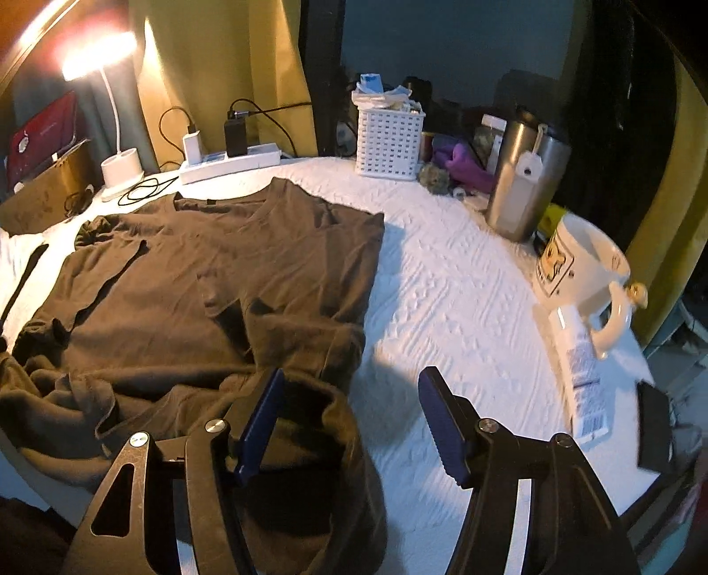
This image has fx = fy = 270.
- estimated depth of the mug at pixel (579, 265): 18 cm.
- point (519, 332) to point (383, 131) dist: 32 cm.
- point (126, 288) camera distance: 22 cm.
